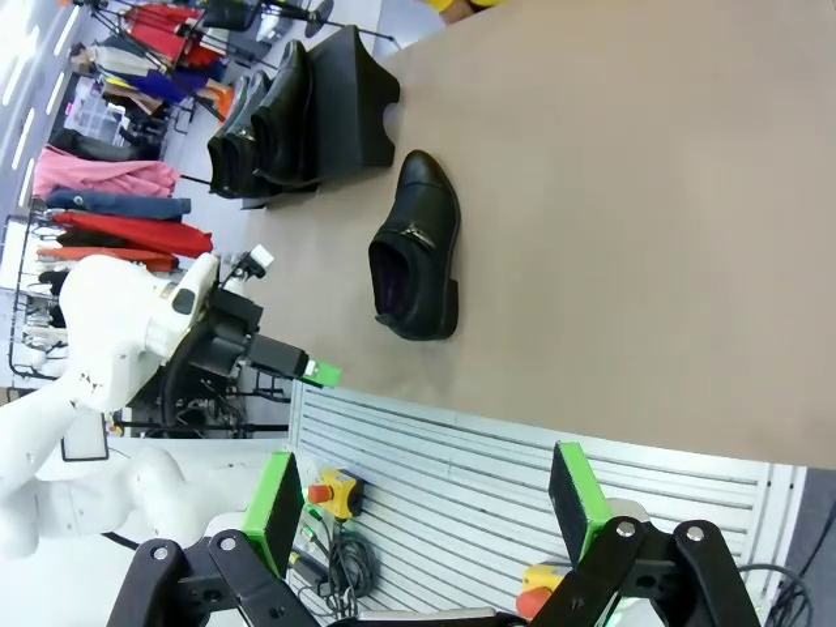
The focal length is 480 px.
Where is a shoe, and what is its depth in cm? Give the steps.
Position in the image: (410, 251)
Edge pixels: (371, 244), (454, 246)
Span in pixels = √((454 − 371)² + (246 − 244)²) = 83 px
Real span ≈ 10.3 cm
Depth = focal length × real span / span in pixels = 480 × 10.3 / 83 = 59.6 cm
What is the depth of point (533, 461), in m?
0.66
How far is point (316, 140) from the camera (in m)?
0.76
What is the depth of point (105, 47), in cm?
289.6
